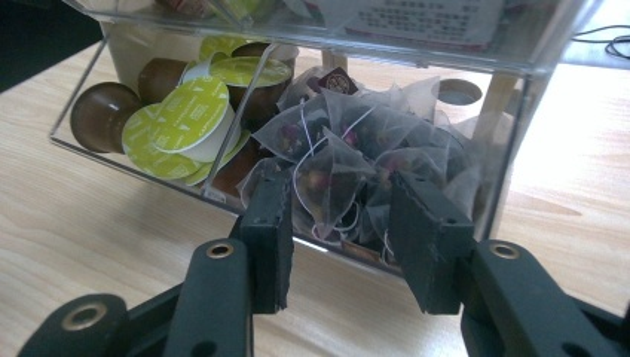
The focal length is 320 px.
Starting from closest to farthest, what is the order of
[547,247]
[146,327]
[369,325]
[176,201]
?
[146,327] → [369,325] → [547,247] → [176,201]

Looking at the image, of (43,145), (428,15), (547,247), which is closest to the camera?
(428,15)

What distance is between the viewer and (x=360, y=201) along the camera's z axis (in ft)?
0.534

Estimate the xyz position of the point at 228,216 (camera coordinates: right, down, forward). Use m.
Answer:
(-0.067, 0.030, 0.250)

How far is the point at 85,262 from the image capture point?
233 mm

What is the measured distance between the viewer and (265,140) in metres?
0.191

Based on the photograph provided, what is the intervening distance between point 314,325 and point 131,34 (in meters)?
0.233

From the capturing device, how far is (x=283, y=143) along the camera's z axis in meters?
0.194

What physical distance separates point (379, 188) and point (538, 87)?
3.11 inches

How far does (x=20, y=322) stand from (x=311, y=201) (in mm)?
209

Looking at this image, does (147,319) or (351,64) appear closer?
(147,319)

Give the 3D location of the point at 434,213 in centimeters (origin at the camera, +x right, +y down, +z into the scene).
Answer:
(2.9, 0.9, 7.8)

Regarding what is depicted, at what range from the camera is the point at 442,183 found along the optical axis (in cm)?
15.6

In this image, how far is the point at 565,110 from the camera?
0.298m

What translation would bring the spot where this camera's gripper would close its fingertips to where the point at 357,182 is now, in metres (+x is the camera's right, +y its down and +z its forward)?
(0.013, -0.004, 0.050)

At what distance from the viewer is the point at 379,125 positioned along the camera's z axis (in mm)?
182

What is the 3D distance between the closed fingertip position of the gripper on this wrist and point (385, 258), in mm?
59

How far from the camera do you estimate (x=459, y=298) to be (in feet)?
0.244

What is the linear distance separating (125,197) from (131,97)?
9.5 cm

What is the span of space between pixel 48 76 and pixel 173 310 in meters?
0.554

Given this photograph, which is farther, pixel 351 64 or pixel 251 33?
pixel 351 64

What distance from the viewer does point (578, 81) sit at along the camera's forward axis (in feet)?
1.077

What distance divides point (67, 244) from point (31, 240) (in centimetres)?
3.4

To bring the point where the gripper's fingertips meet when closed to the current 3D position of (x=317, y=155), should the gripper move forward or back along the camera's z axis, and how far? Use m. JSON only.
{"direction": "forward", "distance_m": 0.061}

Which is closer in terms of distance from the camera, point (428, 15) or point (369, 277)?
point (428, 15)

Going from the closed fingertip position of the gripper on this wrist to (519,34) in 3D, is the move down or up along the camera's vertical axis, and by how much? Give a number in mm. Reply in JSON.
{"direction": "up", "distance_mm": 54}

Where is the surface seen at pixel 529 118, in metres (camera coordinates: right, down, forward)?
(0.088, -0.025, 0.132)
